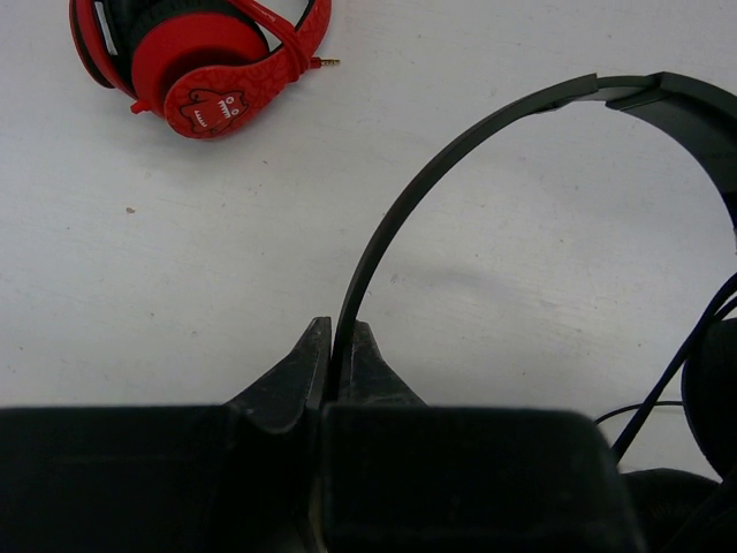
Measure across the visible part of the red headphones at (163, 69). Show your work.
True size ~ 14.1 cm
Edge pixels: (86, 69), (306, 69)
Size in pixels = 306 - 86 = 220 px
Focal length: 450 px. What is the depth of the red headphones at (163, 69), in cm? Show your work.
Depth = focal length * true size / size in pixels = 450 * 14.1 / 220 = 28.8 cm
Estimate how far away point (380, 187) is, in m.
0.32
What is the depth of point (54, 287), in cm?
33.0
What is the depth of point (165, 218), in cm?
33.0
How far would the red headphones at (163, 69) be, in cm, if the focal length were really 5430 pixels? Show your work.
Depth = focal length * true size / size in pixels = 5430 * 14.1 / 220 = 348.0 cm
